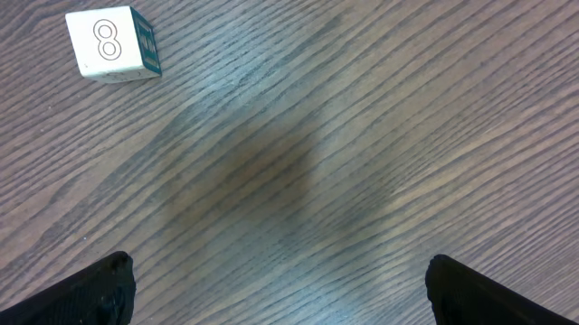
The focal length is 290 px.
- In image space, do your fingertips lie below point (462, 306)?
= No.
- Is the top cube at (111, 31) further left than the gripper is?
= Yes.
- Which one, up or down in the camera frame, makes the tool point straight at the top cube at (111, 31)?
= up
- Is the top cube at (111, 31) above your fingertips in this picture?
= Yes.
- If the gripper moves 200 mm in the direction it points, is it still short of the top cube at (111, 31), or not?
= No.
